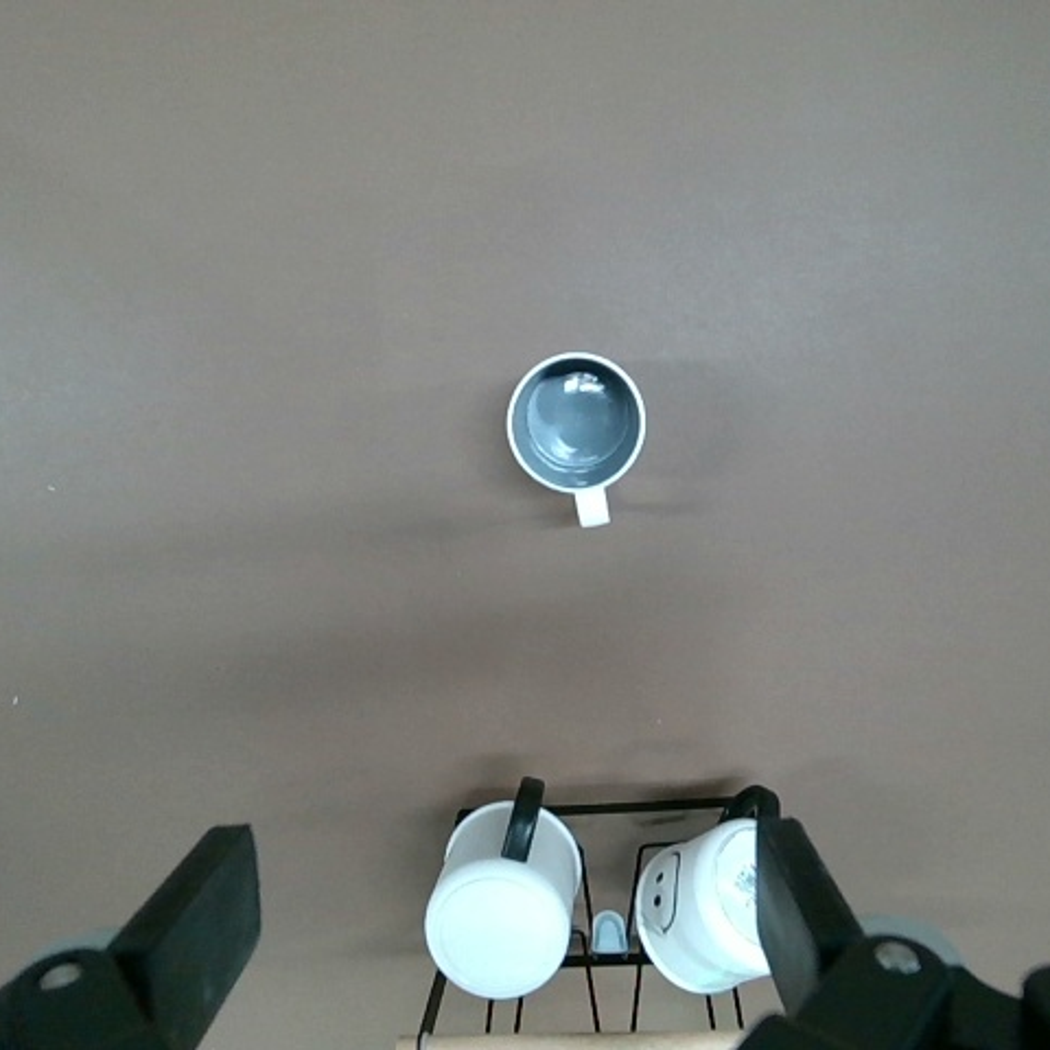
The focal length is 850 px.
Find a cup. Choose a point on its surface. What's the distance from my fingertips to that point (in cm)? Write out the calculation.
Where the fingertips would meet: pixel (507, 836), depth ≈ 16.4 cm
Cup: pixel (510, 873), depth ≈ 50.3 cm
Ahead = object depth - fingertip depth = 50.3 - 16.4 = 33.9 cm
Right of the fingertips ≈ -2.1 cm
Down from the fingertips ≈ 14.6 cm
Total distance = √(ahead² + right² + down²) = √(33.9² + (-2.1)² + 14.6²) = 37.0 cm
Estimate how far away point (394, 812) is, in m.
0.653
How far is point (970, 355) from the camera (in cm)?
57.5
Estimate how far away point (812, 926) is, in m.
0.115
